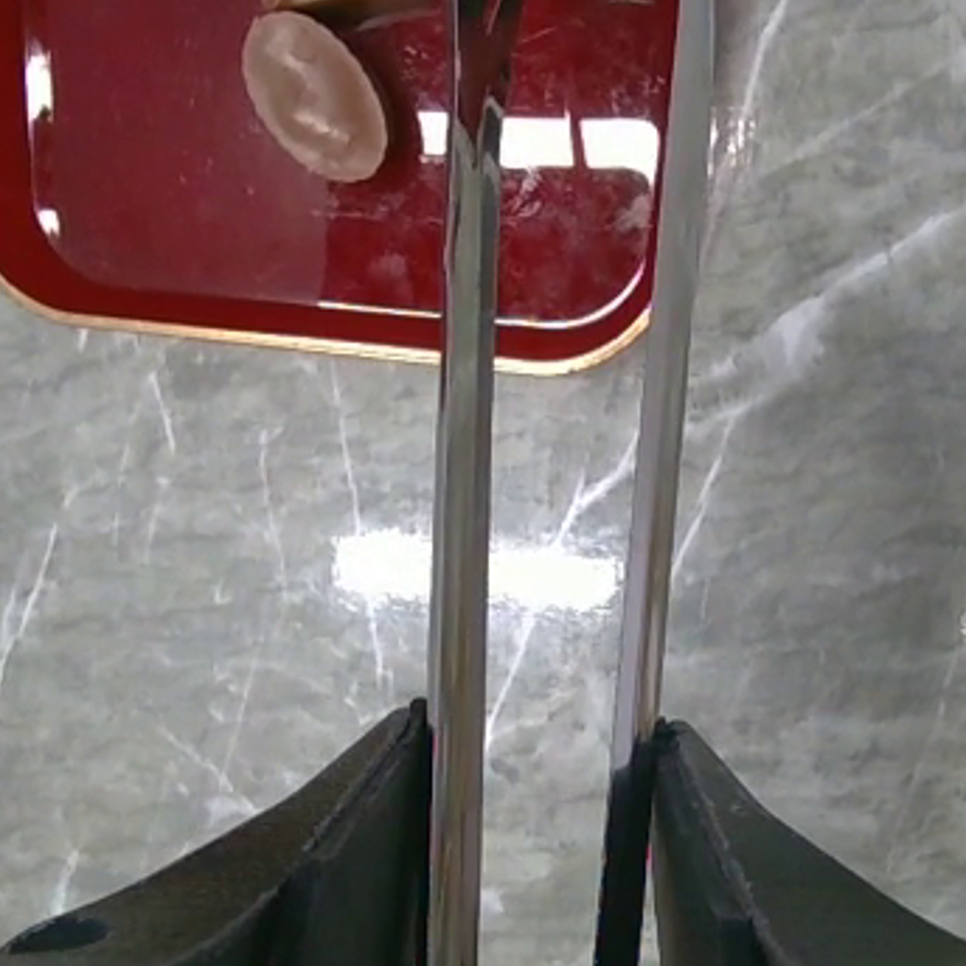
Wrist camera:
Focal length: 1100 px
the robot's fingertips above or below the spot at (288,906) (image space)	above
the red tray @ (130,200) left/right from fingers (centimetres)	left: 10.6
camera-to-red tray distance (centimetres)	26.2
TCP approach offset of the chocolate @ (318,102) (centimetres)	14.8
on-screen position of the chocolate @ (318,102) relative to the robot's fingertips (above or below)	above
